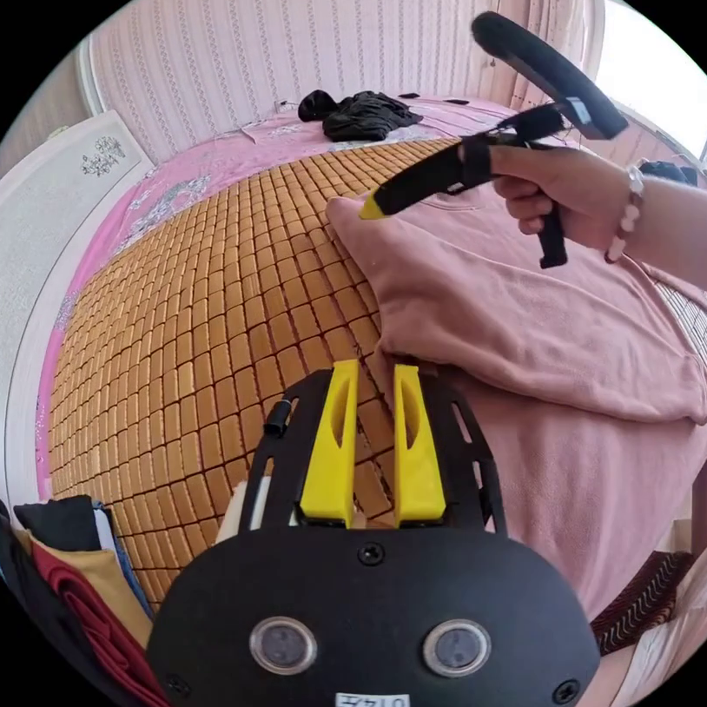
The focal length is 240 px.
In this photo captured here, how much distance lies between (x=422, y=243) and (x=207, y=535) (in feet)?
1.216

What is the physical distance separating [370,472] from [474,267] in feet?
0.789

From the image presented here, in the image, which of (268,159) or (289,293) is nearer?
(289,293)

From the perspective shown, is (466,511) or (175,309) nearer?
(466,511)

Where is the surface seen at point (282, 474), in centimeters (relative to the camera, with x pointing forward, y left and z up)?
(6.9, 2.3, -3.7)

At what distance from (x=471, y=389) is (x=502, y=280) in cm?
14.3

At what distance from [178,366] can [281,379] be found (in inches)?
5.78

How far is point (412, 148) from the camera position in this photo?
0.487 m

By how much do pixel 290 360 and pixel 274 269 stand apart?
0.137 m

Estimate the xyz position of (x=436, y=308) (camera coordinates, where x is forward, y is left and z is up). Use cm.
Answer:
(21.7, -7.7, 4.2)

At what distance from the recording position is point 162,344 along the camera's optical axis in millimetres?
277

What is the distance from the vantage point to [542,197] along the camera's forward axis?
0.395 feet

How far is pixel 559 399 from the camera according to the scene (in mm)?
171

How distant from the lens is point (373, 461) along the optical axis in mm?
180

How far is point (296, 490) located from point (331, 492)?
0.010m

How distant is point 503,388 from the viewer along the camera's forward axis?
18.5 cm

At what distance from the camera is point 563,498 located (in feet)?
0.449

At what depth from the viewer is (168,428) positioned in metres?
0.220

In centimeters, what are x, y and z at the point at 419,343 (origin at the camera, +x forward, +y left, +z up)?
(20.0, -5.5, 0.9)

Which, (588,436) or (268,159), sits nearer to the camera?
(588,436)

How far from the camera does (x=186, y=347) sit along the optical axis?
0.866 feet

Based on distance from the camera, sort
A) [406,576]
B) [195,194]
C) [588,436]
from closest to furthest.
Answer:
[406,576] → [588,436] → [195,194]

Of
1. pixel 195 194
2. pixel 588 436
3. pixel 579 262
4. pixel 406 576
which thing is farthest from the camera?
pixel 195 194
